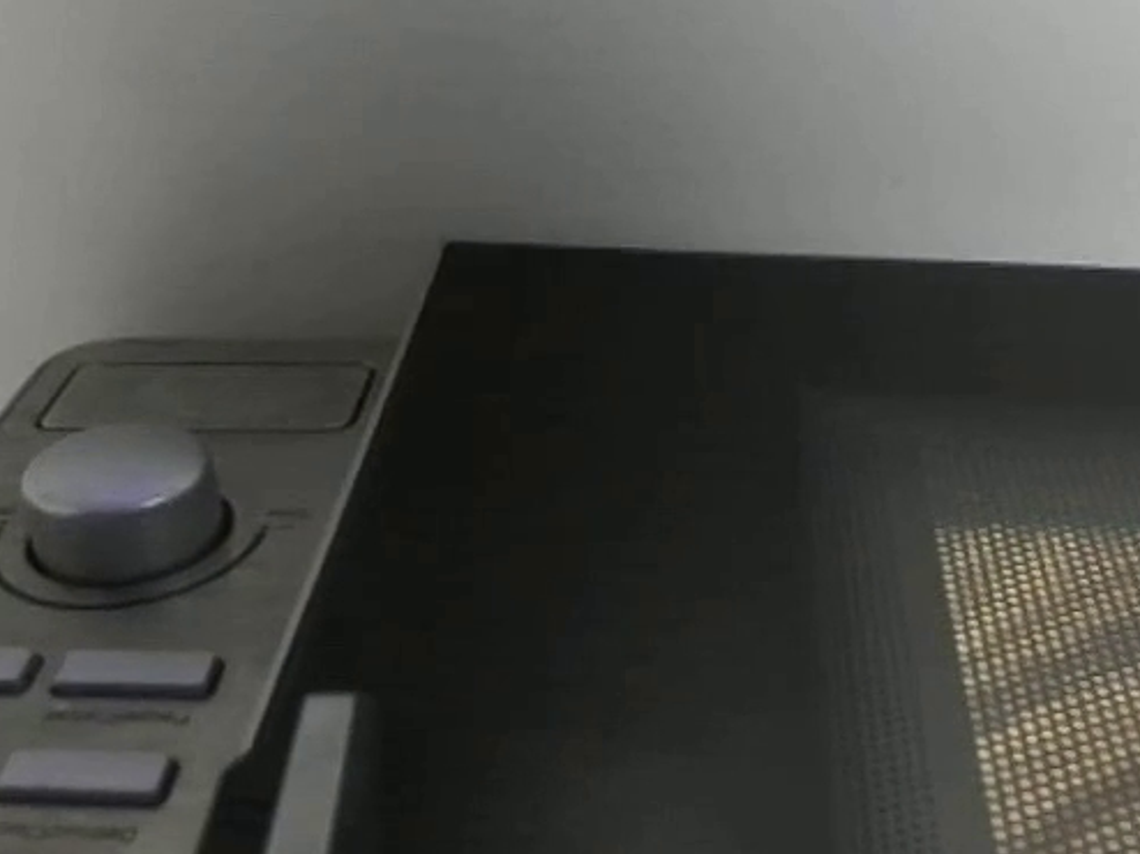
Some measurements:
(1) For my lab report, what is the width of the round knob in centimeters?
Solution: It's about 2.9 cm across.
